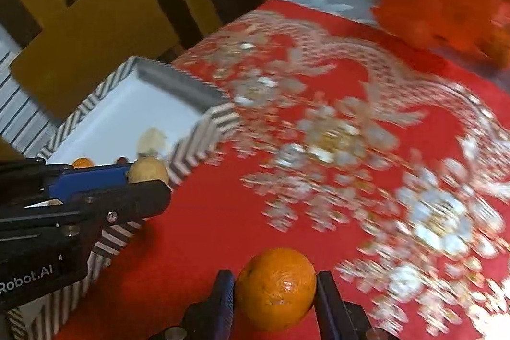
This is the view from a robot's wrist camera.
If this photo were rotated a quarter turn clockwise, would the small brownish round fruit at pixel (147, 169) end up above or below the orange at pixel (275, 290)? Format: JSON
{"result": "above"}
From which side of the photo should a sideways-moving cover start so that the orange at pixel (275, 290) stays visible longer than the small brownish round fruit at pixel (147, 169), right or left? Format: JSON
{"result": "left"}
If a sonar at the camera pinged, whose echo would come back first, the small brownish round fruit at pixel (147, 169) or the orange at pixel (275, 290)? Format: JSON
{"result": "the orange"}
